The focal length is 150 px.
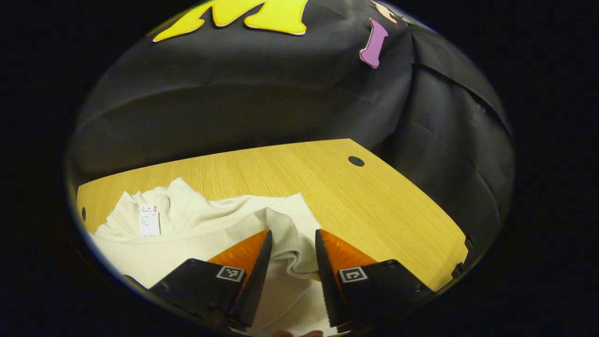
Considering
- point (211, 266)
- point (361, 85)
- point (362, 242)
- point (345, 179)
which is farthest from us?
point (361, 85)

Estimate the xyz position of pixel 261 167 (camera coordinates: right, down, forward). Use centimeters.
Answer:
(-8.4, -1.1, 32.7)

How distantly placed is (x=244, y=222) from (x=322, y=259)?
0.429ft

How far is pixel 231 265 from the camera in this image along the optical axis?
69 millimetres

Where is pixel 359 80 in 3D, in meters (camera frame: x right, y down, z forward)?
(0.223, -0.386, 0.426)

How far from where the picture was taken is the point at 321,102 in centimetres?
43.4

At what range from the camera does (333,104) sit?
0.461 metres

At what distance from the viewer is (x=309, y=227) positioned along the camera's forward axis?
0.214m

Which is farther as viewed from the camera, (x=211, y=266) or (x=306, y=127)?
(x=306, y=127)

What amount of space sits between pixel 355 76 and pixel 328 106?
6.95 inches

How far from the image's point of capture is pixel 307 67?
0.316m

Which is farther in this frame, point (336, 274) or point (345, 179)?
point (345, 179)

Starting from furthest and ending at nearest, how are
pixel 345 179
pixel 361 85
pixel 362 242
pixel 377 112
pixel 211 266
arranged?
pixel 377 112 → pixel 361 85 → pixel 345 179 → pixel 362 242 → pixel 211 266

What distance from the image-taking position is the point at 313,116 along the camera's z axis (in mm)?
463

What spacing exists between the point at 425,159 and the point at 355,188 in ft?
1.876

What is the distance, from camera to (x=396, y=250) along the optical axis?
0.643 ft

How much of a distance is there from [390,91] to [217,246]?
83.5 centimetres

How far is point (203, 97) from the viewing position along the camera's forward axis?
0.256 m

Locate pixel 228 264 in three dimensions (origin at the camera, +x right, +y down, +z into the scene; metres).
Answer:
(-0.045, 0.067, 0.069)

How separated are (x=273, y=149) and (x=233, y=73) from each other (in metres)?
0.254

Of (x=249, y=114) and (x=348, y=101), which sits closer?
(x=249, y=114)

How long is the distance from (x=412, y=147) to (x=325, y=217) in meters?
0.695

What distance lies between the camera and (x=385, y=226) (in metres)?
0.246
